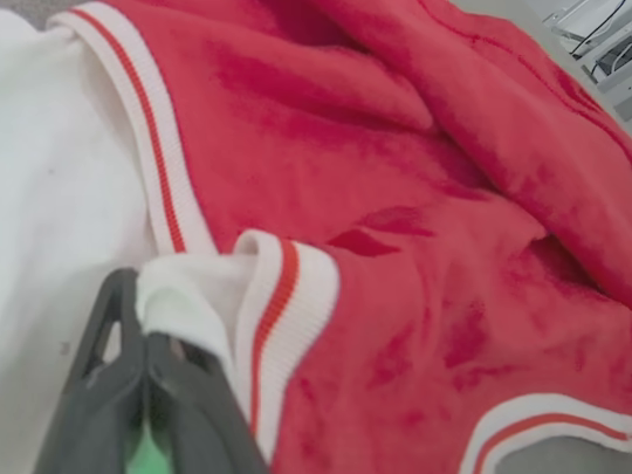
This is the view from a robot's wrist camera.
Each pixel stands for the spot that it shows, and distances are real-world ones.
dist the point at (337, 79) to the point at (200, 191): 72 mm
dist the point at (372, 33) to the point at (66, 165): 128 mm
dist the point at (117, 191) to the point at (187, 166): 22 mm
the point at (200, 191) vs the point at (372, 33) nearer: The point at (200, 191)
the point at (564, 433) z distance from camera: 226 mm
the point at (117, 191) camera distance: 119 mm
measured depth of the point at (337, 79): 187 mm
